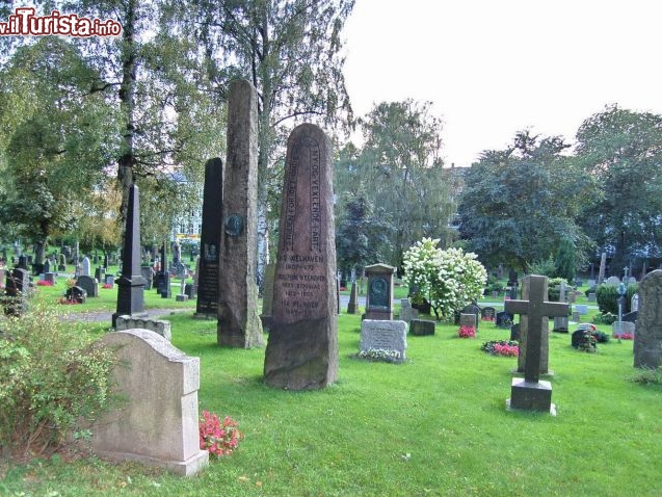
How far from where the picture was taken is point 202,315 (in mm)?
13649

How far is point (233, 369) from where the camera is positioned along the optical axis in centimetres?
844

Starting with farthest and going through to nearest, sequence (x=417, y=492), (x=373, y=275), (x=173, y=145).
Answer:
(x=173, y=145), (x=373, y=275), (x=417, y=492)

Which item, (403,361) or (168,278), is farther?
(168,278)

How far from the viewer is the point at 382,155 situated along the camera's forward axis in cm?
3429

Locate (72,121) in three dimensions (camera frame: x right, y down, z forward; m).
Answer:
(-9.01, -4.43, 17.75)

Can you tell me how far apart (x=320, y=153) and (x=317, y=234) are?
4.22 ft

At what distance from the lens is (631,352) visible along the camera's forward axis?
40.8 feet

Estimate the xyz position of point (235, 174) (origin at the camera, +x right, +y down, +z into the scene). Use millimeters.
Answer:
(-2049, -1594, 10874)

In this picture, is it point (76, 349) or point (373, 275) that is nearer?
point (76, 349)

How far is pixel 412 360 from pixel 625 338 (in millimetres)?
8726

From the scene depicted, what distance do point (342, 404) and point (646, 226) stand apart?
158 ft

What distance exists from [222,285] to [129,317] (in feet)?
6.26

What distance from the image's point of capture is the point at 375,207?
3430 centimetres

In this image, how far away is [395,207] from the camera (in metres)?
34.1

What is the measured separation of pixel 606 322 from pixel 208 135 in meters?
16.8

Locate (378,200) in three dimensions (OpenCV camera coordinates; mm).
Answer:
(3298, -3332, 34760)

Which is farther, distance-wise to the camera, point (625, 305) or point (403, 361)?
point (625, 305)

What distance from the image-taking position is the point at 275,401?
6741 mm

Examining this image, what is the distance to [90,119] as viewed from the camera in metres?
16.7

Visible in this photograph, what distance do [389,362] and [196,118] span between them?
13.2 meters

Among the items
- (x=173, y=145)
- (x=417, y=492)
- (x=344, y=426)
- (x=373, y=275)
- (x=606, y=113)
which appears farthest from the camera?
(x=606, y=113)

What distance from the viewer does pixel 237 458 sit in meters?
4.87
